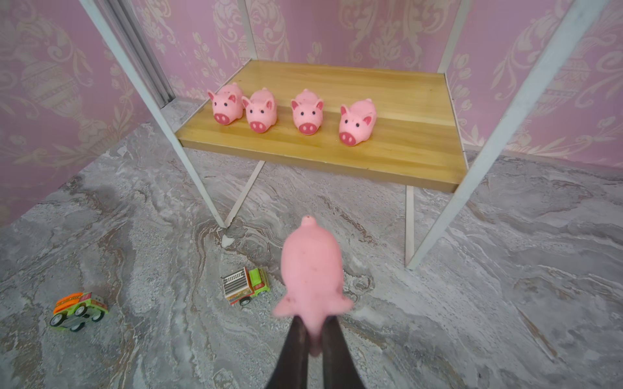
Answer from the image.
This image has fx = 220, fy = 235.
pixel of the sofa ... not in the image
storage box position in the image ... not found
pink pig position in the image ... column 311, row 269
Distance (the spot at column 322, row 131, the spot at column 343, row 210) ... 17 cm
